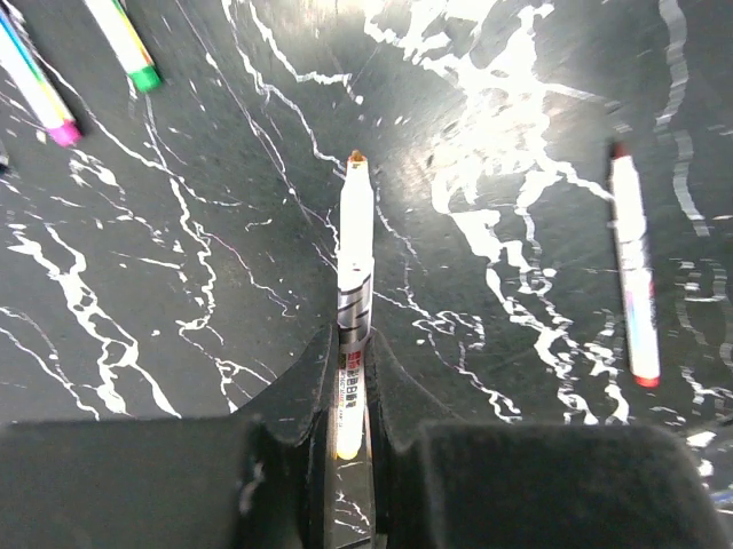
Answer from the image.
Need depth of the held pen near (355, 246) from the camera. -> 0.118 m
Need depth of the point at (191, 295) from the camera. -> 0.220 m
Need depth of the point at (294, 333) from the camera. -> 0.231 m
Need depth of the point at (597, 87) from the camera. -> 0.176 m
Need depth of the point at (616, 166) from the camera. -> 0.187 m
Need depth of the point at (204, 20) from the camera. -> 0.165 m
